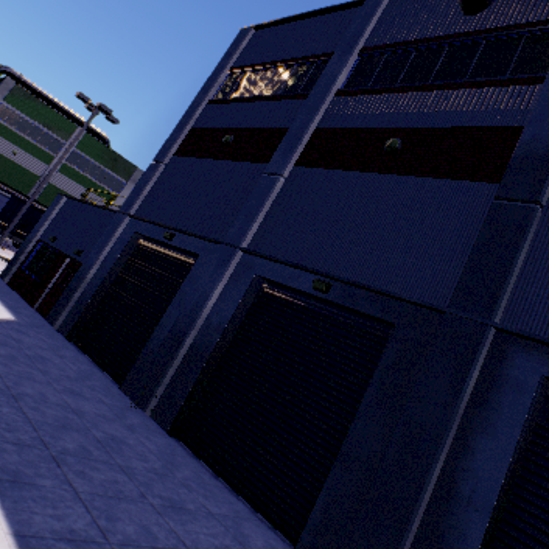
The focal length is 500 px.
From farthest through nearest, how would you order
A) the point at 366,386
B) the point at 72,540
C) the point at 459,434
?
the point at 366,386, the point at 459,434, the point at 72,540

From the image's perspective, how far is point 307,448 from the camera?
10566 millimetres

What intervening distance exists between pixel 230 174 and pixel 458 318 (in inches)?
418

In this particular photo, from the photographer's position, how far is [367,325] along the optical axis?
1090 cm

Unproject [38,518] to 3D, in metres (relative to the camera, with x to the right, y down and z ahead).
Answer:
(-2.61, 2.75, 6.52)

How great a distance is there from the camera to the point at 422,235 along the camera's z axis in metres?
10.5

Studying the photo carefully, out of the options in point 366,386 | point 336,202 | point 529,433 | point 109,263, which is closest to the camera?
point 529,433

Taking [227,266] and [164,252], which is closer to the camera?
[227,266]

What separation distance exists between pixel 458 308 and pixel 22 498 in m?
6.97

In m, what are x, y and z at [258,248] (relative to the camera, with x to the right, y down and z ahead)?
(-0.34, -0.80, 14.27)

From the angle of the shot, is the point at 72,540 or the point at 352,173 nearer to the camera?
the point at 72,540

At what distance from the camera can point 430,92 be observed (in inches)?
487

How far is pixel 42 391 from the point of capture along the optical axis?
11579 mm

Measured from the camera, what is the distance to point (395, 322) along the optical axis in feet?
32.7

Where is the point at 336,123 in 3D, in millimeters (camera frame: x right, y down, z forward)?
(1928, -4585, 14555)

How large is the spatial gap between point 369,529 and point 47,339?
41.3 ft

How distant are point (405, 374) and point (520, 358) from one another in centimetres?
219

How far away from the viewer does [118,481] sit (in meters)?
8.70

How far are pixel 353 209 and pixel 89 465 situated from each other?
7.62 m

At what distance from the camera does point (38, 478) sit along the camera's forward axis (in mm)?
7527

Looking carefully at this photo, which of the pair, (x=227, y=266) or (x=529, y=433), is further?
(x=227, y=266)

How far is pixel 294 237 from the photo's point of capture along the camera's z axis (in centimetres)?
1342

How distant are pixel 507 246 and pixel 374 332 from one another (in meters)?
3.41
